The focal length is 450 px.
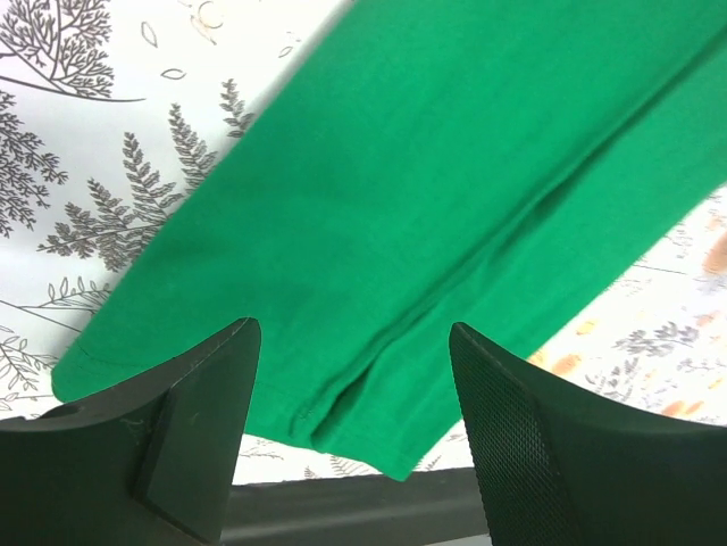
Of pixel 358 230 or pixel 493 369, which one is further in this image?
pixel 358 230

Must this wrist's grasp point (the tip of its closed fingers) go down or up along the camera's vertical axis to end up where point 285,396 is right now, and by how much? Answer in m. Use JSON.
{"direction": "down", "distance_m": 0.046}

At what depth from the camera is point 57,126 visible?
5.40 inches

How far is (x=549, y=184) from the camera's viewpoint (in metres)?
0.210

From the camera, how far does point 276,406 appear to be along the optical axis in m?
0.241

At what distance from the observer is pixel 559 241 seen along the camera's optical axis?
0.235 m

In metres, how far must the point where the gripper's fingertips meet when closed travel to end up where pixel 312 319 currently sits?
0.068

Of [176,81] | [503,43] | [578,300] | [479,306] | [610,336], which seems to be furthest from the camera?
[610,336]

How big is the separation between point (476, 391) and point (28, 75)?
15.4cm

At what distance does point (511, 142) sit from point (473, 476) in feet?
0.973

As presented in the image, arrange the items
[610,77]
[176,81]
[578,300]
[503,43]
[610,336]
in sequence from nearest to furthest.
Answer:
1. [176,81]
2. [503,43]
3. [610,77]
4. [578,300]
5. [610,336]

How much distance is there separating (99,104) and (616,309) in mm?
318

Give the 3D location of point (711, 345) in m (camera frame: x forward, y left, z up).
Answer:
(0.390, -0.316, -0.060)

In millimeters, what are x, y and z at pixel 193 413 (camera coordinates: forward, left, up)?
(93, 34, -29)

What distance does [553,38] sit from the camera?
6.59 inches

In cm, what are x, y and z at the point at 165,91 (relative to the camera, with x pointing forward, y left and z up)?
(14.2, 6.1, 5.9)

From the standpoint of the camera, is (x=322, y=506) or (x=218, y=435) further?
(x=322, y=506)

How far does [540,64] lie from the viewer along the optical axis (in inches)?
6.77

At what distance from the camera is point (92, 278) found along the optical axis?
169 mm

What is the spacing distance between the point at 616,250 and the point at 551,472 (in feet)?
0.743

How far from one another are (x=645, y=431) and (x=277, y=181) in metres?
0.142

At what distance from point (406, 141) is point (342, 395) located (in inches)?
5.75

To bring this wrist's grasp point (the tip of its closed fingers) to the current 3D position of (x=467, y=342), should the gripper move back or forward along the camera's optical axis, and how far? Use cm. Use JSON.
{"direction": "back", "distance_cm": 2.4}

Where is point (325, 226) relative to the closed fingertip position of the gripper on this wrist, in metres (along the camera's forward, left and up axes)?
(0.038, 0.011, 0.039)

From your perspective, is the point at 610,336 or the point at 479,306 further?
the point at 610,336

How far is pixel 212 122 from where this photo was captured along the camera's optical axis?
0.152 m

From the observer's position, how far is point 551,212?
0.219m
